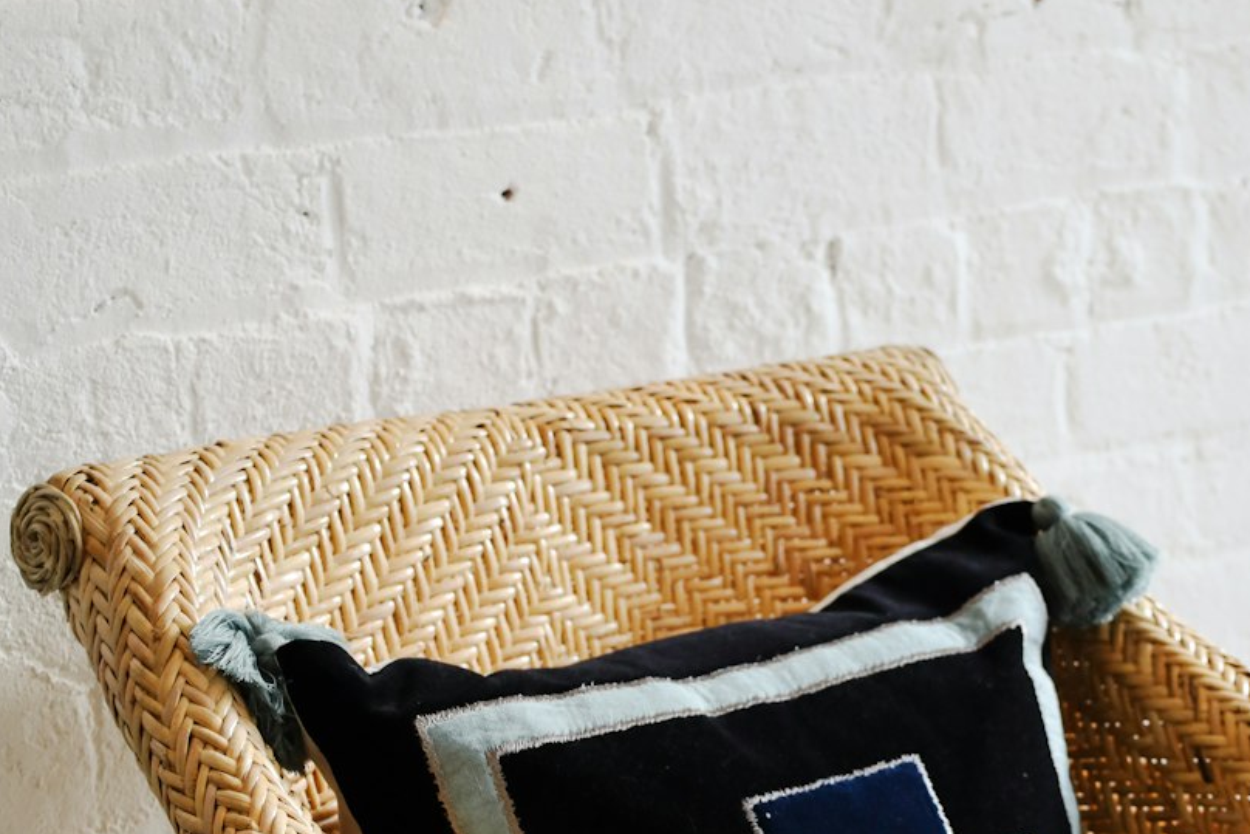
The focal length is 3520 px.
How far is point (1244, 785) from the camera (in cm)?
202.3
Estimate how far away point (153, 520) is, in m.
1.889
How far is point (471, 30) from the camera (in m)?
2.232
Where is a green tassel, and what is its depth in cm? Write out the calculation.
Pixel: (257, 672)
Opposite edges: (228, 608), (307, 765)
Span in the image = √((307 − 228)² + (765 − 608)²) = 176 px
Actual span ≈ 9.1 cm
Distance = focal length × actual span ÷ span in the image = 3520 × 9.1 ÷ 176 = 182.0 cm
